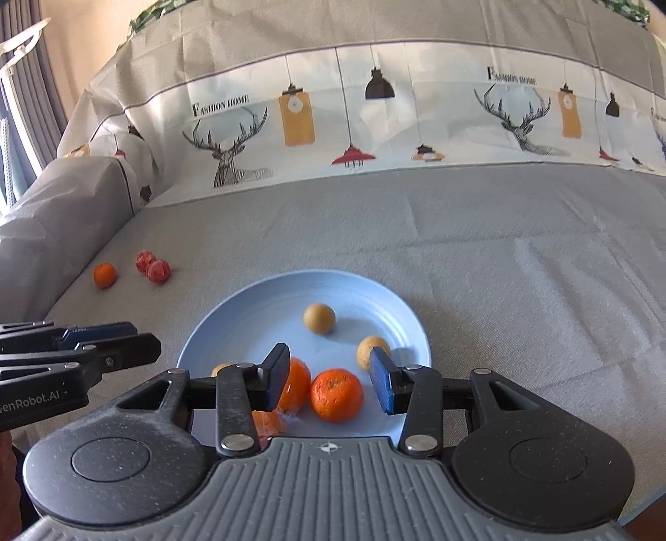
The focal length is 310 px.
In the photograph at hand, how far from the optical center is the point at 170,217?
51.1 cm

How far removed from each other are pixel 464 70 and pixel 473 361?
571 millimetres

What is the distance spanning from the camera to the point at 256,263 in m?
0.370

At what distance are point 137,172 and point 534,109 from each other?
86.2 cm

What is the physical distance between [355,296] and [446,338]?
0.296 feet

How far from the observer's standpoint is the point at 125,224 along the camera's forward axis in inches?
20.20

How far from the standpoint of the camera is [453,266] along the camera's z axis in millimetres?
312

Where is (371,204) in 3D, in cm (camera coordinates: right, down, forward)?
(5.9, -10.5, 42.7)

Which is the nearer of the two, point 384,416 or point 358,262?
point 384,416

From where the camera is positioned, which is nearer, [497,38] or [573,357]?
[573,357]

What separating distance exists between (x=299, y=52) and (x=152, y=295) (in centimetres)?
51.4

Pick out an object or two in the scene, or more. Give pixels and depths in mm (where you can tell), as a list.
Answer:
- grey armrest (63,217)
- light blue plate (267,308): 295 mm

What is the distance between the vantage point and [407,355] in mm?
232

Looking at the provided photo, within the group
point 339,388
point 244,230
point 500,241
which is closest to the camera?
point 339,388

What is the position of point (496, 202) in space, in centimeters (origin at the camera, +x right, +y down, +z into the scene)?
(23.6, -10.8, 38.9)

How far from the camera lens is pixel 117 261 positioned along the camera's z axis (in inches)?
16.71

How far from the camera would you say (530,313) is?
9.76 inches

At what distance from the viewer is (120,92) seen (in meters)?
0.505
